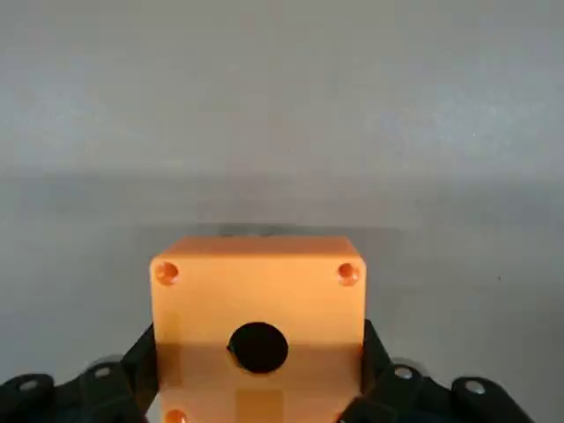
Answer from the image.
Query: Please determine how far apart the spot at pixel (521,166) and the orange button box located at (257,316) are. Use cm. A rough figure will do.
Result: Just about 20 cm.
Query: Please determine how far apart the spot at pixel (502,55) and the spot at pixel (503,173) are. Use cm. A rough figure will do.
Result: Just about 7 cm.
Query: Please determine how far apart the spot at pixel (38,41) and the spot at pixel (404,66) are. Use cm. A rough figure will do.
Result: Just about 23 cm.
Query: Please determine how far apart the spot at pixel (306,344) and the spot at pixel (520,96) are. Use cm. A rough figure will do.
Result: Just about 21 cm.
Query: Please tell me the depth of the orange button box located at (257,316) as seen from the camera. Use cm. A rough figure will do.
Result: Close to 12 cm.
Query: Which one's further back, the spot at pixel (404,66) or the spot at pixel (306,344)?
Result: The spot at pixel (404,66), it's more distant.
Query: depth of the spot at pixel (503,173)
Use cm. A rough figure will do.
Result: 22 cm.
